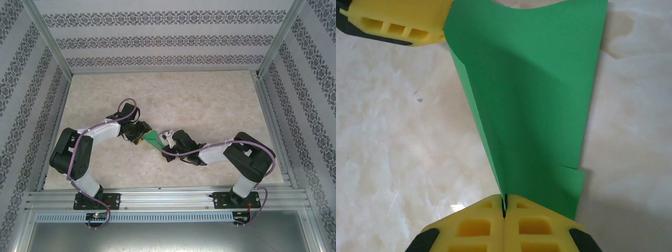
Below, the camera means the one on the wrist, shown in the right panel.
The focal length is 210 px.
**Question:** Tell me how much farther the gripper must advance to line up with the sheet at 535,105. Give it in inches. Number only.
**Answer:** 1.6

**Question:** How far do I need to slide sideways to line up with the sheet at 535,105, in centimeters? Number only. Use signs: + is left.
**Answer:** -1.7

